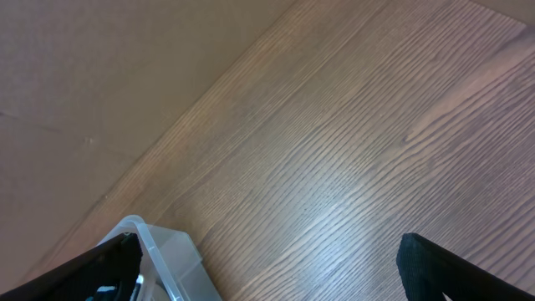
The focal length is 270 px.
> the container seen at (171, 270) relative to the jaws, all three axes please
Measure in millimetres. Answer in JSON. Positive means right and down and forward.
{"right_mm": -134, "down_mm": 245, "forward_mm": 205}
